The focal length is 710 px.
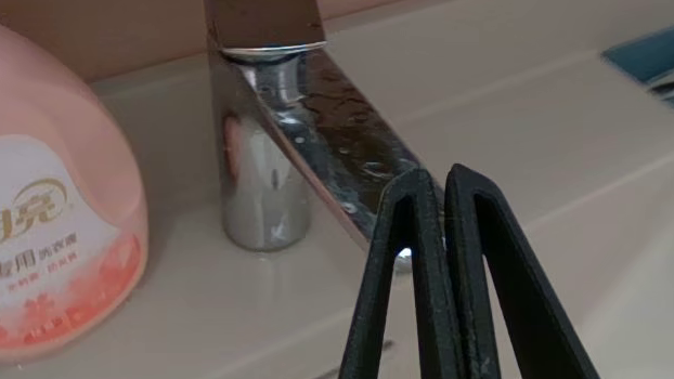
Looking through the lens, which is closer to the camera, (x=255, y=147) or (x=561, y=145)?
(x=255, y=147)

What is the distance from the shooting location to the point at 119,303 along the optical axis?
34.6 centimetres

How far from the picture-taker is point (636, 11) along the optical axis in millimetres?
514

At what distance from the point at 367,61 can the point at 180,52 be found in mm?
111

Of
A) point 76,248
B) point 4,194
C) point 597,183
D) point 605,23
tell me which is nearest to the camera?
point 4,194

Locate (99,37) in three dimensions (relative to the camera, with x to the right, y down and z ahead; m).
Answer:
(-0.112, -0.072, 0.343)

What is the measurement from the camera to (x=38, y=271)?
30.0 cm

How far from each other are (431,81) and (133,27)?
0.19m

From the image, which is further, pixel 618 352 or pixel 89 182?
pixel 618 352

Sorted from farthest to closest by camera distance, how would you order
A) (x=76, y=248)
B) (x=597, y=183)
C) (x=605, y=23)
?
(x=605, y=23)
(x=597, y=183)
(x=76, y=248)

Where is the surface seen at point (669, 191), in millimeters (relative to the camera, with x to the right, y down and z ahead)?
(218, 1, 448)

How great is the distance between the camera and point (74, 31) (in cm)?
33.5

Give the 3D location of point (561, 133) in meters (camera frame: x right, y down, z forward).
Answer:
(0.148, -0.037, 0.458)

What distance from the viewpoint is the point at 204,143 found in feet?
1.28

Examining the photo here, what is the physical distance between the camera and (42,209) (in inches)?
11.31

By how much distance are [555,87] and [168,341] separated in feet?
1.04

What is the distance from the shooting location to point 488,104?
0.48 meters

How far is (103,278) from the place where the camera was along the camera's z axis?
330mm

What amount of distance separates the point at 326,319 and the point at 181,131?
0.13 meters

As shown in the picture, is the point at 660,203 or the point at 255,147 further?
the point at 660,203

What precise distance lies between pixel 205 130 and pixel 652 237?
29.6 centimetres

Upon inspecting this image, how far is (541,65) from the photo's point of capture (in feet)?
1.63

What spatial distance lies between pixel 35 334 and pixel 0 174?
87 millimetres
